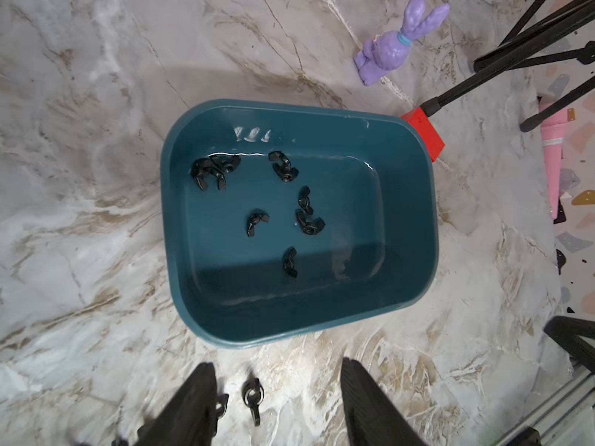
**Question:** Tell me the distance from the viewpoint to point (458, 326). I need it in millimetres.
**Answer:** about 357 millimetres

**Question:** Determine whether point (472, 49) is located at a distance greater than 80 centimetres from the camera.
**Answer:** no

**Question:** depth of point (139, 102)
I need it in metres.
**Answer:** about 0.205 metres

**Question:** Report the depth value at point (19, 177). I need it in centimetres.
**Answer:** about 16.8 centimetres

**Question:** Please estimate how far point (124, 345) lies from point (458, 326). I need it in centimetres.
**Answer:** about 39.9 centimetres

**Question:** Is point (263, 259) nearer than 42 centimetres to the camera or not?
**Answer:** yes

